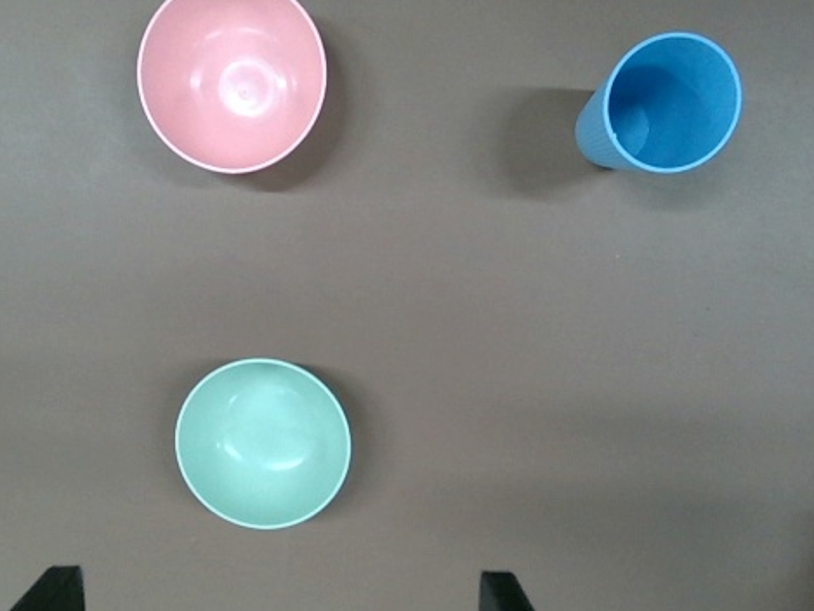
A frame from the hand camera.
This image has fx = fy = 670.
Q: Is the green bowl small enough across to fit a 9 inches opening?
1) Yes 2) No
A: 1) Yes
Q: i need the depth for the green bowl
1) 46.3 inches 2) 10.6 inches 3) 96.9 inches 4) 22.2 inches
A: 4) 22.2 inches
